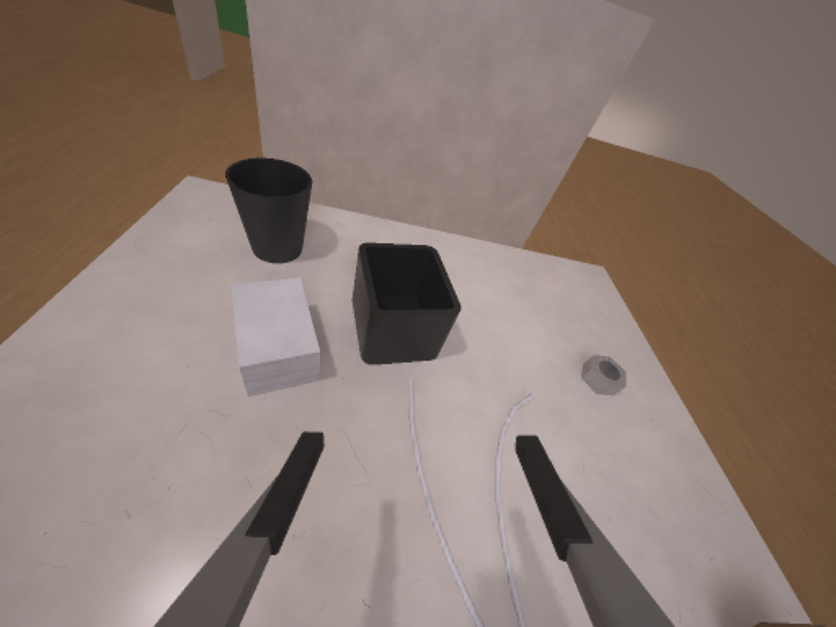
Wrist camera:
* **the cup sideways distance from gripper:** 15cm left.
* **the bin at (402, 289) horizontal offset from tool tip:** 2cm left.
* **the nut left-right relation to gripper:** Right.
